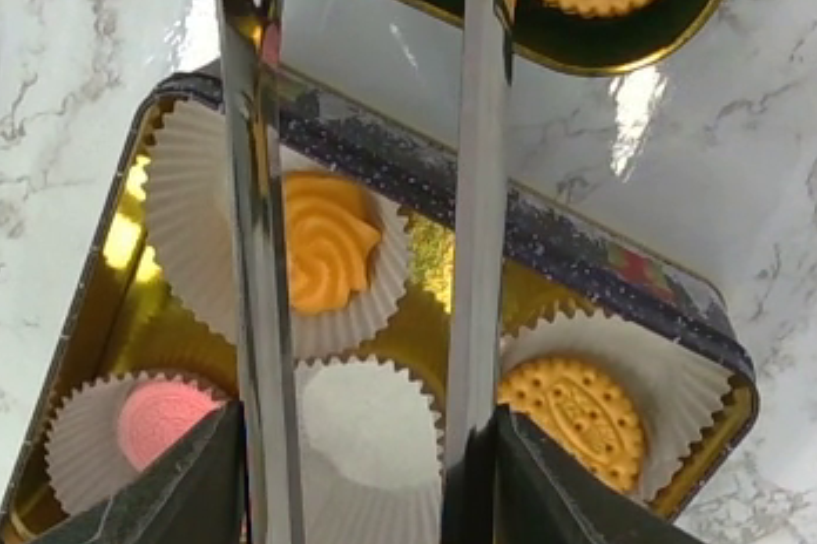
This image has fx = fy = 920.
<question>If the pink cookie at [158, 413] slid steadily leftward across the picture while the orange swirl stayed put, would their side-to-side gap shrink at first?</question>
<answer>no</answer>
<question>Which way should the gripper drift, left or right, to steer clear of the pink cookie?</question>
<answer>right</answer>
